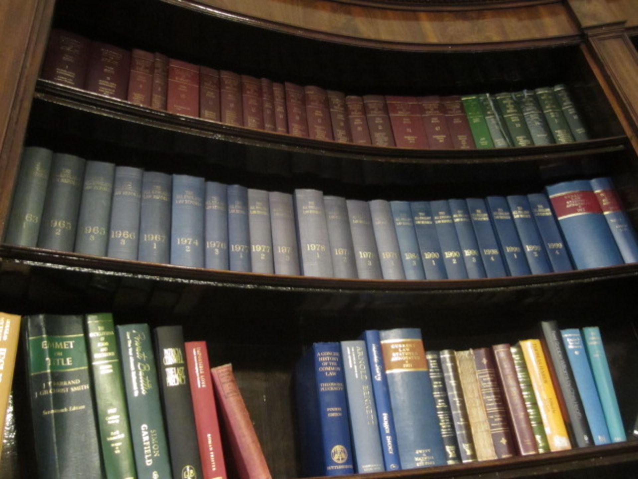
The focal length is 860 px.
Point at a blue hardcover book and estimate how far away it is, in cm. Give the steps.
Position in the image: (382, 399)
Edges: (371, 329), (393, 470)
Size in the image = √((393 − 371)² + (470 − 329)²) = 143 px
Actual size ≈ 22.8 cm
Depth = focal length × actual size / size in the image = 860 × 22.8 / 143 = 137.1 cm
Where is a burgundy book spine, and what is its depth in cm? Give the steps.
Position in the image: (515, 400)
Edges: (499, 344), (529, 454)
Size in the image = √((529 − 499)² + (454 − 344)²) = 114 px
Actual size ≈ 19.0 cm
Depth = focal length × actual size / size in the image = 860 × 19.0 / 114 = 143.3 cm
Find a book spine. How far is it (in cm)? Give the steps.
Position in the image: (411, 399)
Edges: (398, 329), (425, 466)
Size in the image = √((425 − 398)² + (466 − 329)²) = 140 px
Actual size ≈ 22.4 cm
Depth = focal length × actual size / size in the image = 860 × 22.4 / 140 = 137.6 cm
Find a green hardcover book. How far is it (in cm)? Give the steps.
Position in the image: (529, 399)
Edges: (514, 345), (545, 451)
Size in the image = √((545 − 514)² + (451 − 345)²) = 110 px
Actual size ≈ 18.5 cm
Depth = focal length × actual size / size in the image = 860 × 18.5 / 110 = 144.6 cm
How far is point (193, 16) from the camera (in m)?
1.564
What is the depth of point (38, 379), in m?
1.205
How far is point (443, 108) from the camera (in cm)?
171.4
